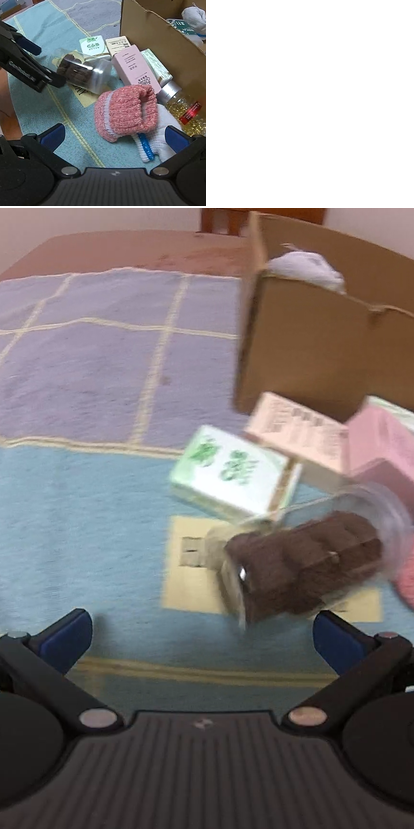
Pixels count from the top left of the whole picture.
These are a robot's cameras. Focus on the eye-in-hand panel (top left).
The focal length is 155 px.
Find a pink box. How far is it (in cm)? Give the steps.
Pixel: (134, 68)
Endpoints: (122, 82), (149, 66)
Size in the image = sqrt((149 - 122)^2 + (82 - 66)^2) = 31 px
True size: about 4.4 cm
Depth = focal length * true size / size in the image = 155 * 4.4 / 31 = 22.0 cm
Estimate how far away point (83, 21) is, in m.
0.346
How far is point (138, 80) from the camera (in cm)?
21.3
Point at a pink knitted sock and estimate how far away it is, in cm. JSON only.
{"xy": [125, 111], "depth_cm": 15.5}
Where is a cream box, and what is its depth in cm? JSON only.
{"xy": [119, 44], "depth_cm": 27.0}
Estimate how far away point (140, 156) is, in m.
0.183
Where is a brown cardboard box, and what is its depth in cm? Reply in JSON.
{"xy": [162, 47], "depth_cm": 21.2}
